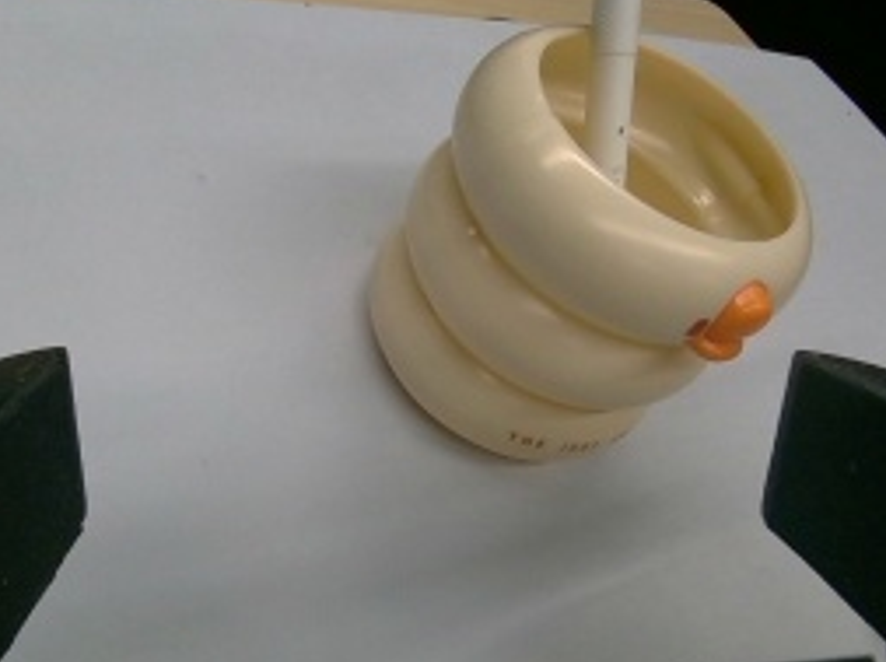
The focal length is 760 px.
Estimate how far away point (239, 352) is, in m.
0.232
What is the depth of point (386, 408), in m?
0.239
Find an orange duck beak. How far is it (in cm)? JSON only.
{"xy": [716, 338], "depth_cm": 18.2}
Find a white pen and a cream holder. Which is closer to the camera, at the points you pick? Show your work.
White pen: pixel (614, 127), depth ~ 21.1 cm
Cream holder: pixel (569, 288), depth ~ 18.1 cm
Depths: 18.1 < 21.1
Closer: cream holder
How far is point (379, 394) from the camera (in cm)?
24.1
